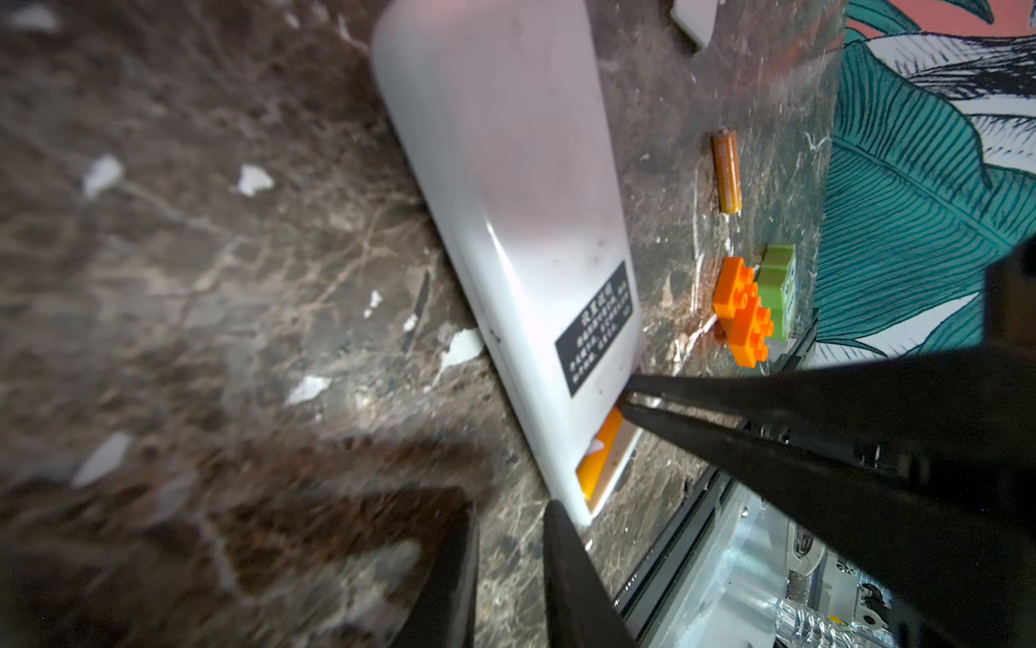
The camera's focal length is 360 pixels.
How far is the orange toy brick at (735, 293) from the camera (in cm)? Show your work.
Actual size ~ 3.3 cm
Opposite edges: (728, 319), (744, 264)
Size in the image = sqrt((744 - 728)**2 + (319 - 264)**2) = 57 px
Distance from the camera = focal length * actual size / size in the image = 360 * 3.3 / 57 = 20.8 cm
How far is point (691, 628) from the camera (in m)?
0.240
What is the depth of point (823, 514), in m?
0.078
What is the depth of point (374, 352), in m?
0.074
